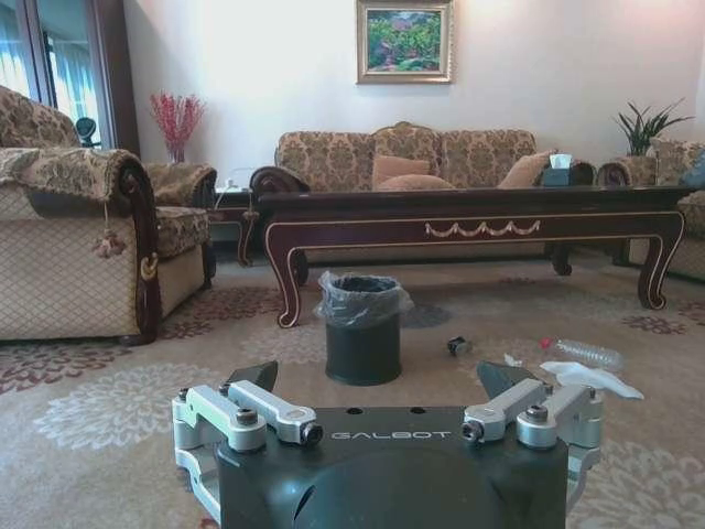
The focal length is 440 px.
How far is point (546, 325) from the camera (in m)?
1.648
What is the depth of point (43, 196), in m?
1.263
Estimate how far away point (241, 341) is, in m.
1.567
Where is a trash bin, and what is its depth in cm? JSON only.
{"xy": [360, 308], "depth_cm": 114.4}
